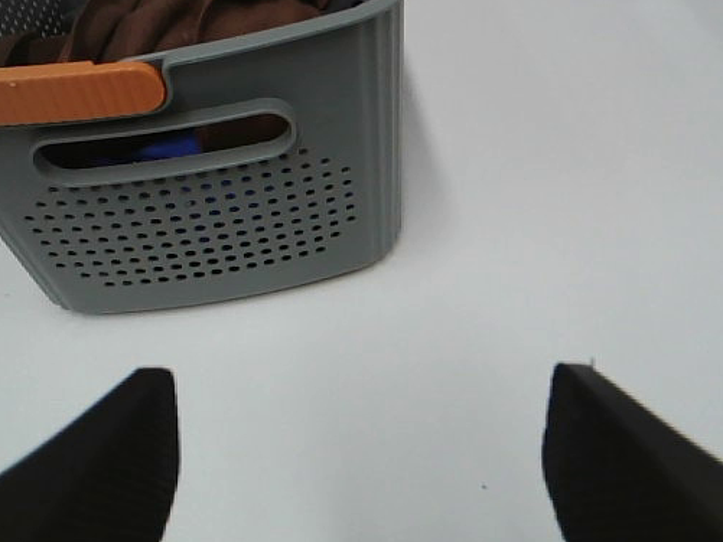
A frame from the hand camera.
depth of the surface at (107, 404): 10.2 cm
depth of the orange handle at (32, 91): 28.6 cm
depth of the surface at (622, 49): 57.6 cm
